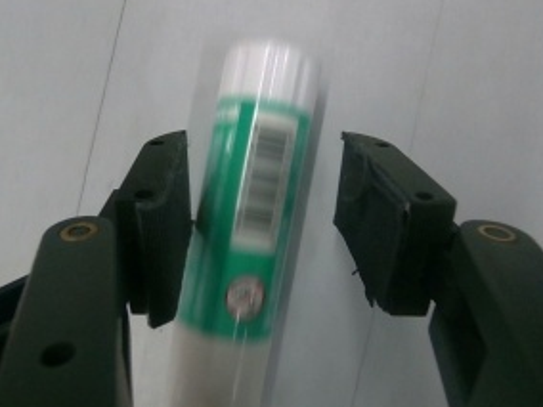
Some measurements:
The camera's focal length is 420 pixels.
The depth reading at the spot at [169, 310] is 0.082 m.
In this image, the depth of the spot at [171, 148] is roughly 0.096 m.
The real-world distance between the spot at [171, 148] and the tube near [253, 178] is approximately 0.021 m.
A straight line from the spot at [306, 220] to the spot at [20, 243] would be 0.088 m long.
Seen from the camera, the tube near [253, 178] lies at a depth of 0.097 m.
